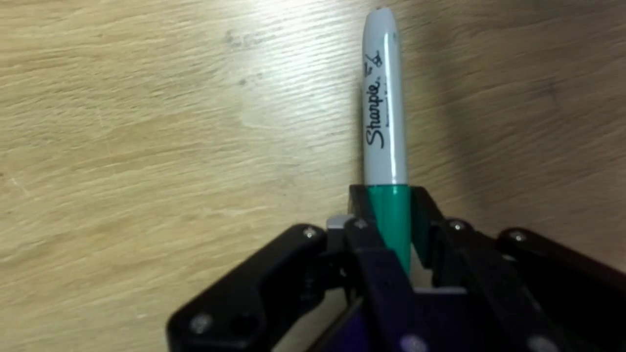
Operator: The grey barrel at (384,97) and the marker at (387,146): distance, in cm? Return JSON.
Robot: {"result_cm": 2.4}
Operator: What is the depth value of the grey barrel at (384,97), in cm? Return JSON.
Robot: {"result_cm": 17.1}
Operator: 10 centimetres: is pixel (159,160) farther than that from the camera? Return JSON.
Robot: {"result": true}
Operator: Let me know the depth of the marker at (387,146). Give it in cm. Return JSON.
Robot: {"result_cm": 16.6}
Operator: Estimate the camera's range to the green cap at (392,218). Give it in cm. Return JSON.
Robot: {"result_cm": 15.9}
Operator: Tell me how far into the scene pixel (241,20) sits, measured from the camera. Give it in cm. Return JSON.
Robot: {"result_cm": 23.2}
